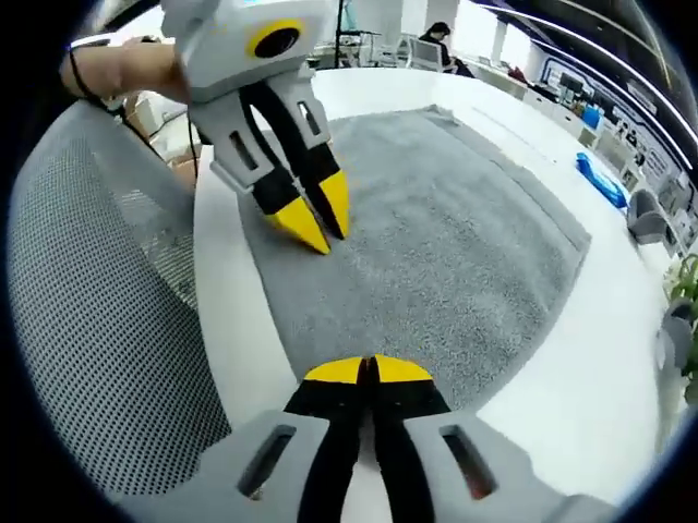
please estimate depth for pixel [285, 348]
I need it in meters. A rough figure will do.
0.12 meters.
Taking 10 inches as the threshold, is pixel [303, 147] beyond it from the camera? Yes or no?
No.
